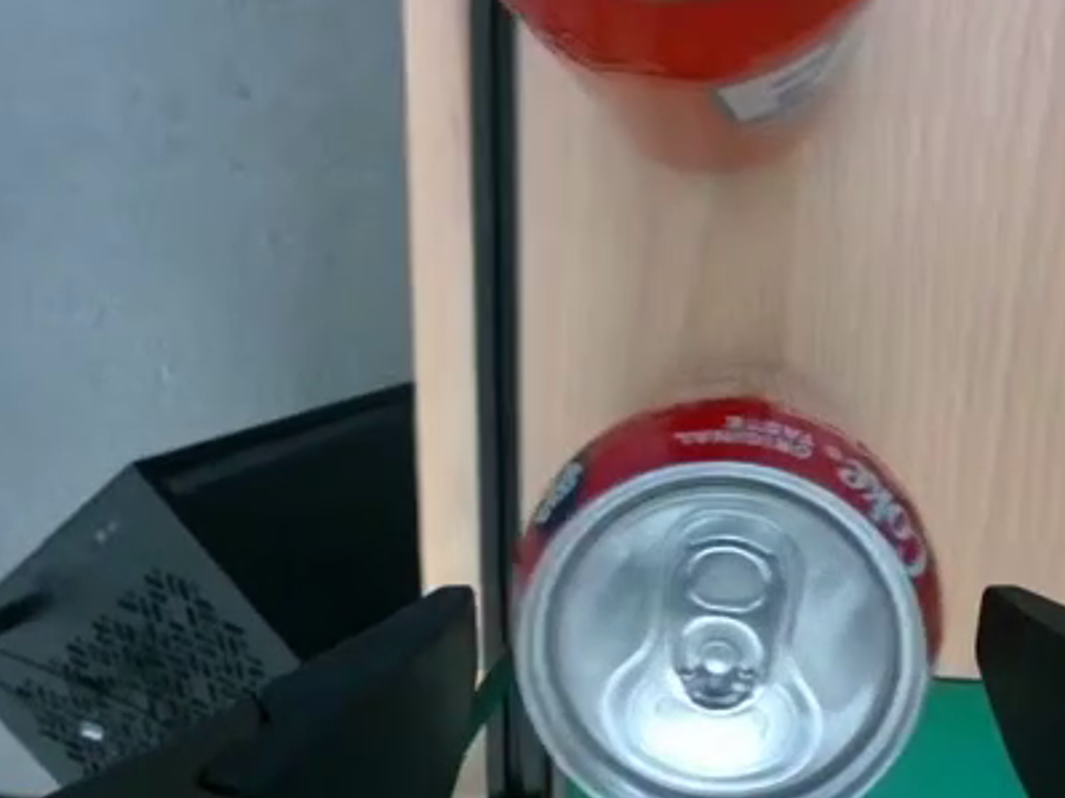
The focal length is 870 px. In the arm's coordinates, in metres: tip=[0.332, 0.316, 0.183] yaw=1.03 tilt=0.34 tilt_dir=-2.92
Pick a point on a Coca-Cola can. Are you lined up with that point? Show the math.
Coca-Cola can: at (724, 652)
Going straight down, the gripper lands at: (729, 625)
Gap right in the image ≈ -0.001 m
Gap up in the image ≈ -0.003 m
Image right, in the arm's axes = (cos(yaw), sin(yaw)) = (cos(1.03), sin(1.03)) = (0.515, 0.857)
Image up, in the arm's axes = (-sin(yaw), cos(yaw)) = (-0.857, 0.515)
Move = gap right × image right + gap up × image up = -0.001 × (0.515, 0.857) + (-0.003) × (-0.857, 0.515) = (0.002, -0.002) m
Target = tip + move = (0.332, 0.316) + (0.002, -0.002) = (0.334, 0.314) m
Length of the move = √(0.002² + (-0.002)²) = 0.003 m
Lined up (within 0.02 m)? 0.003 < 0.02, so yes
